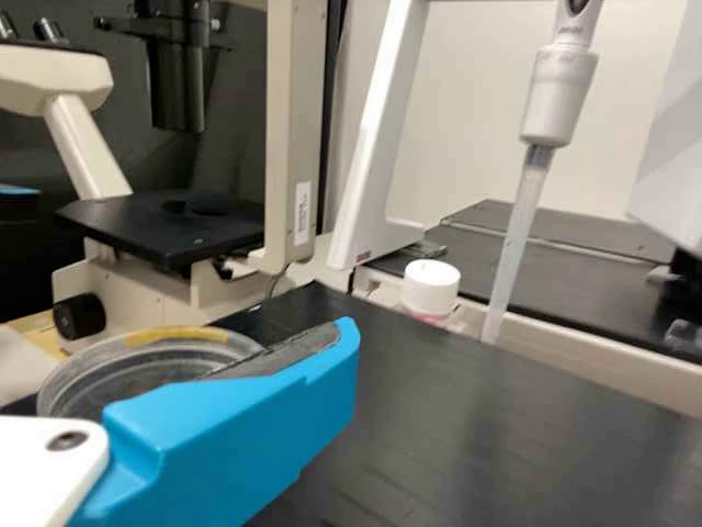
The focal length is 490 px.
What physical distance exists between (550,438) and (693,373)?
0.515 ft

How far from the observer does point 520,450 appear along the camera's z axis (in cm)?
23.7

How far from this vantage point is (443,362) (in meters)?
0.31

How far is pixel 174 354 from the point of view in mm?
265

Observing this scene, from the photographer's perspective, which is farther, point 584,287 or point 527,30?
point 527,30

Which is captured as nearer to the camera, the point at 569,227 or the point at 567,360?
the point at 567,360

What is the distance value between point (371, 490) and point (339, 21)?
3.997ft

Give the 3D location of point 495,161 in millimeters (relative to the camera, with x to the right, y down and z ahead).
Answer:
(323, -225, 1108)

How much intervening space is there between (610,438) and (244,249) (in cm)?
32.7

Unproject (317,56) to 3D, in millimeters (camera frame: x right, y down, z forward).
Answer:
(-26, -160, 385)

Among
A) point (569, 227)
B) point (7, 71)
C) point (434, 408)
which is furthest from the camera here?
point (569, 227)

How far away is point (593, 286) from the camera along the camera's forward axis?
469mm

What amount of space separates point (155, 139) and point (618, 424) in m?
0.96

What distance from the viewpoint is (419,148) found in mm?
1197

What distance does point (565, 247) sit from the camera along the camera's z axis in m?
0.60

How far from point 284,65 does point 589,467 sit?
1.029 ft

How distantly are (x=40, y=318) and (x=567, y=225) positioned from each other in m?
0.82

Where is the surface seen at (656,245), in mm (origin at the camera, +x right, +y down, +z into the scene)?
(387, -22, 629)

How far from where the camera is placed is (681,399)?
13.38 inches

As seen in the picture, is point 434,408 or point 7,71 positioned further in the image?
point 7,71

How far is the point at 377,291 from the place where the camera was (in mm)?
457

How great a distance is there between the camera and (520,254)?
1.130 ft

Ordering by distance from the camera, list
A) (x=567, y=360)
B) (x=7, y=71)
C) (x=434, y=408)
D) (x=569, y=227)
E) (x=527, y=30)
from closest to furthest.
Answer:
(x=434, y=408)
(x=567, y=360)
(x=7, y=71)
(x=569, y=227)
(x=527, y=30)
